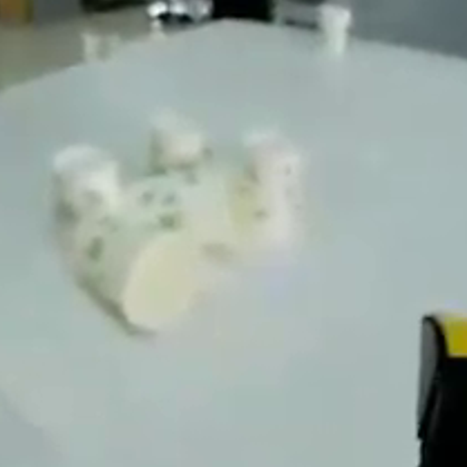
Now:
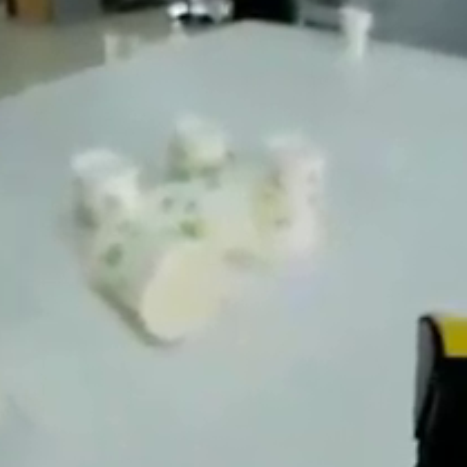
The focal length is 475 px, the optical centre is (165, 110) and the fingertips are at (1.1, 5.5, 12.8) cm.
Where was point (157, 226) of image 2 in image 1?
[137, 220]
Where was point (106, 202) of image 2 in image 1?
[86, 197]
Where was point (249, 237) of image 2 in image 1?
[227, 230]
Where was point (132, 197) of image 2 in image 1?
[113, 192]
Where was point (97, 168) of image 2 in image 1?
[77, 164]
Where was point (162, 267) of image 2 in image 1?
[143, 260]
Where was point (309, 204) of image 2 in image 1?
[285, 197]
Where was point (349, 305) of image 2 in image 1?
[329, 297]
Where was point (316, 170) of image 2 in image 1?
[291, 165]
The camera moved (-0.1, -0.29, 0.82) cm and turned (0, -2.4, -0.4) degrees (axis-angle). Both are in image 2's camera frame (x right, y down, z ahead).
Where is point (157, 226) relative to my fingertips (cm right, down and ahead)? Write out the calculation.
Same point in image 1: (137, 220)
Lens distortion: small
Corrected for the turn = (137, 220) rotated by (0, 2.4, 0.4) degrees = (156, 220)
Disparity in y = 220 - 226 = -6 px, too small to triangulate
Depth by eye ≈ 32.9 cm
Right of the camera ≈ -0.6 cm
Down from the camera ≈ 8.2 cm
Offset = (right, down, depth) - fingertips = (-0.6, 8.2, 32.9) - (1.1, 5.5, 12.8) = (-1.7, 2.7, 20.1) cm
Would the fingertips close on that exact spot? no
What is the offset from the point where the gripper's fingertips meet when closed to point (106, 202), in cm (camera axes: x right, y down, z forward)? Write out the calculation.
Same point in image 1: (86, 197)
Lens distortion: small
Corrected for the turn = (86, 197) rotated by (0, 2.4, 0.4) degrees = (106, 196)
Disparity in y = 196 - 202 = -6 px, too small to triangulate
Depth by eye ≈ 35.5 cm
Right of the camera ≈ -4.5 cm
Down from the camera ≈ 7.0 cm
Offset = (right, down, depth) - fingertips = (-4.5, 7.0, 35.5) - (1.1, 5.5, 12.8) = (-5.6, 1.5, 22.7) cm
Would the fingertips close on that exact spot? no
